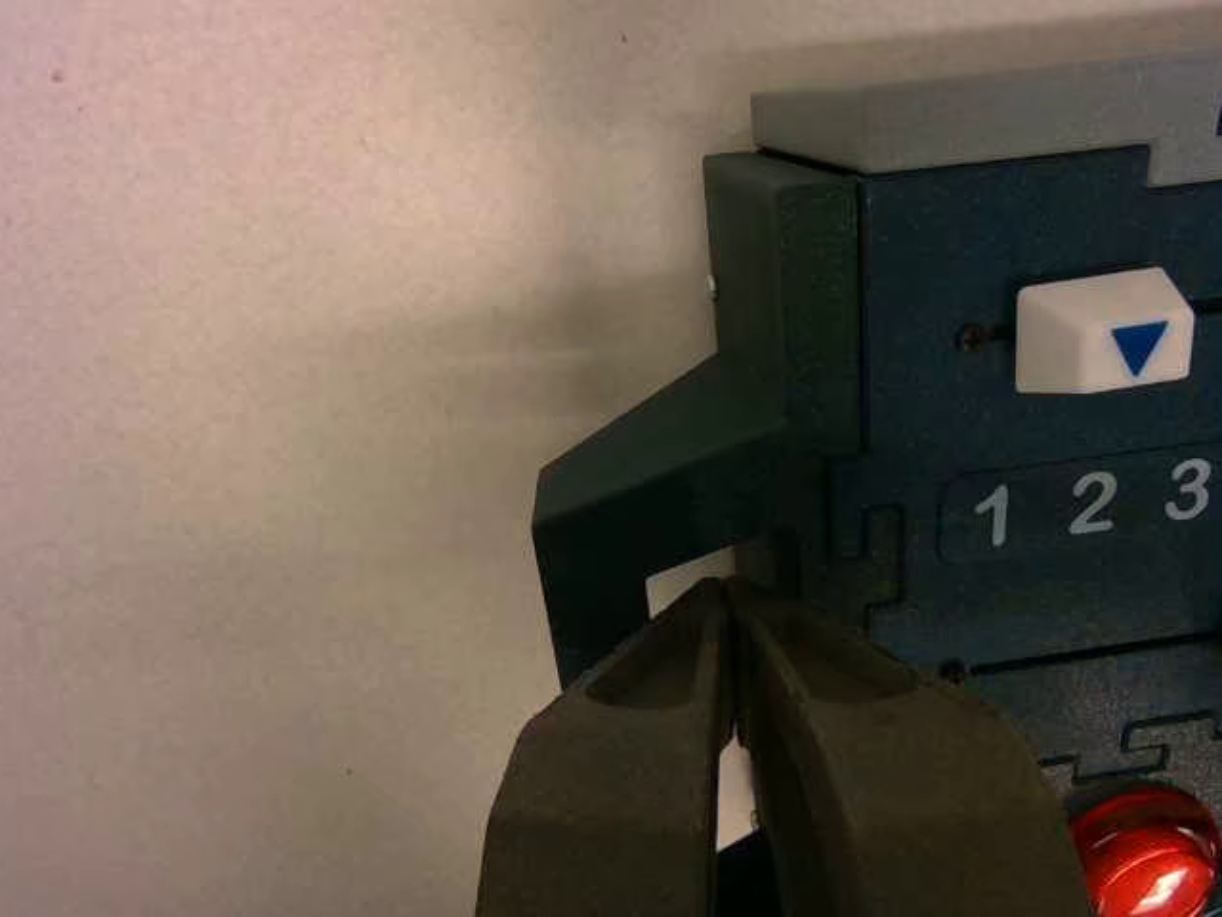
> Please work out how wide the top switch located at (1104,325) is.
Around 1.3cm.
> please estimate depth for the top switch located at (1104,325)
Around 8.8cm.
